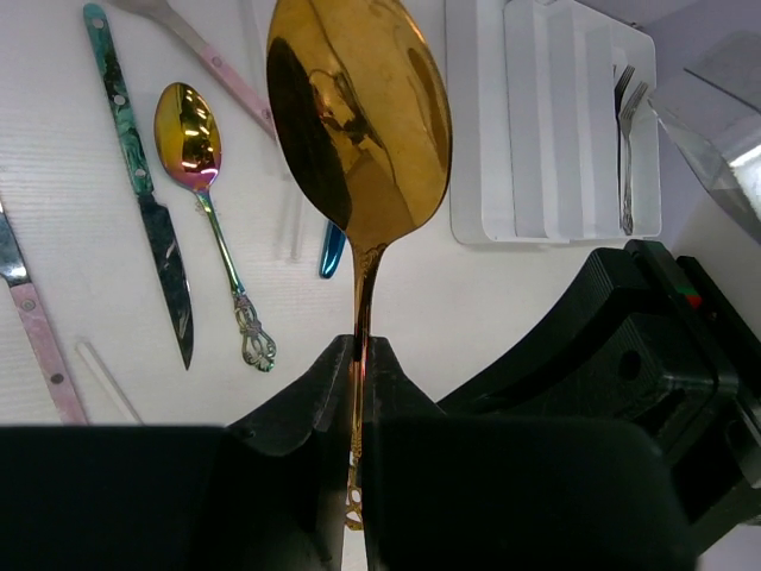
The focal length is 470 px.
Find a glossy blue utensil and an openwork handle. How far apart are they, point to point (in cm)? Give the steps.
Glossy blue utensil: at (334, 243), depth ~ 37.8 cm
Openwork handle: at (259, 350), depth ~ 34.6 cm
Offset across the image ~ 9.8 cm
Depth offset = 37.8 - 34.6 = 3.2 cm
Distance = sqrt(offset across the image**2 + depth offset**2) = sqrt(9.8**2 + 3.2**2) = 10.3 cm
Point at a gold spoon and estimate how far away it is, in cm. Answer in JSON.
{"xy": [358, 98], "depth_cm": 11.3}
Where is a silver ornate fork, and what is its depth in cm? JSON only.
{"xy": [630, 110], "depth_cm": 61.6}
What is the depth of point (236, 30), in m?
0.332
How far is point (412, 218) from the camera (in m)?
0.128
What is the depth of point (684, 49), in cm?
63.9
